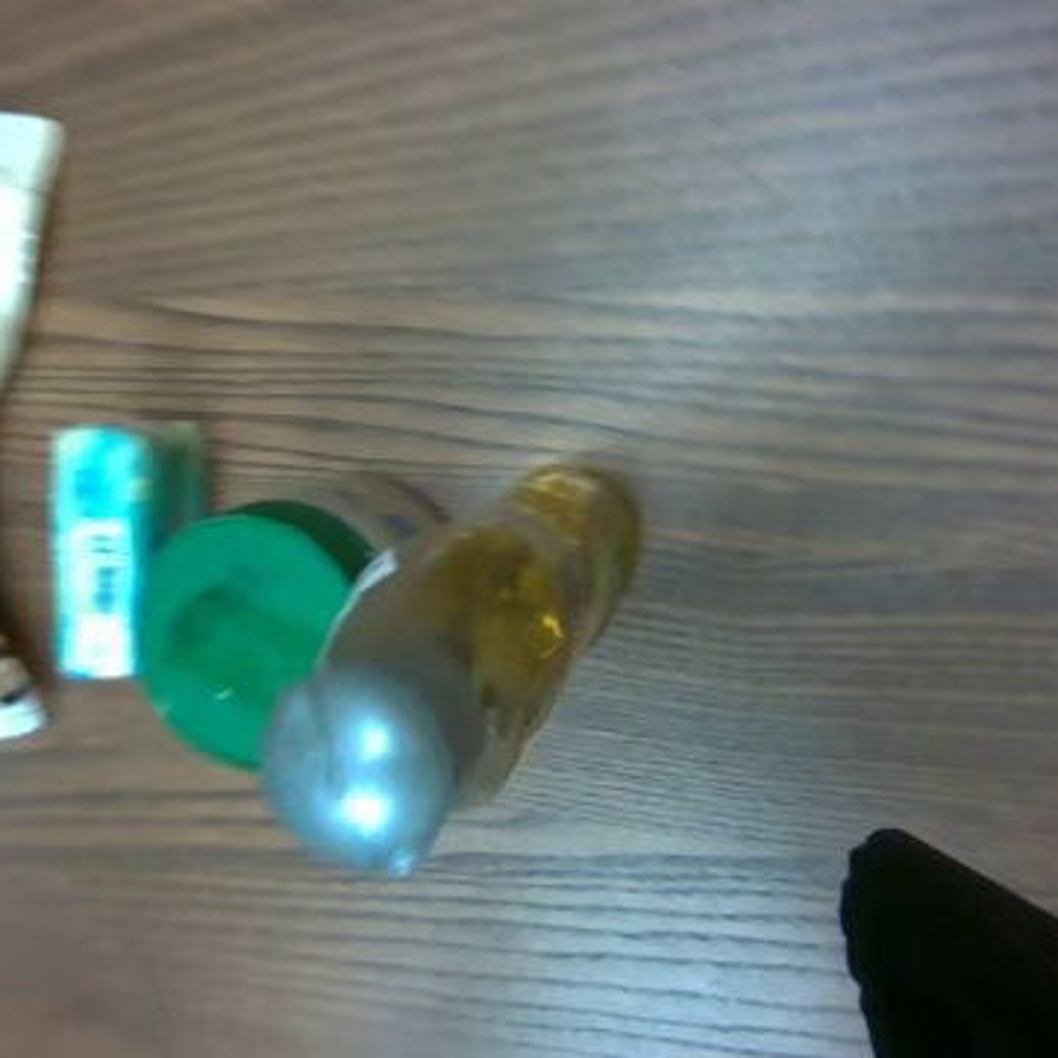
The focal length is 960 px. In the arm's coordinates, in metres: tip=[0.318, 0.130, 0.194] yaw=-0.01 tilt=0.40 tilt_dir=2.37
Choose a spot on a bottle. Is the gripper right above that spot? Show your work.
Bottle: pixel (495, 618)
Where the gripper would land: (611, 570)
Offset right in the image ≈ -0.011 m
Offset up in the image ≈ 0.007 m (as if seen from straight overhead; perspective puts the point's pixel below the landing spot)
Image right, in the arm's axes = (cos(yaw), sin(yaw)) = (cos(-0.01), sin(-0.01)) = (1.000, -0.010)
Image up, in the arm's axes = (-sin(yaw), cos(yaw)) = (0.010, 1.000)
Move = offset right × image right + offset up × image up = -0.011 × (1.000, -0.010) + 0.007 × (0.010, 1.000) = (-0.011, 0.007) m
Goal = tip + move = (0.318, 0.130) + (-0.011, 0.007) = (0.307, 0.137) m
Distance to move = √((-0.011)² + 0.007²) = 0.013 m
Lined up (within 0.02 m)? 0.013 < 0.02, so yes
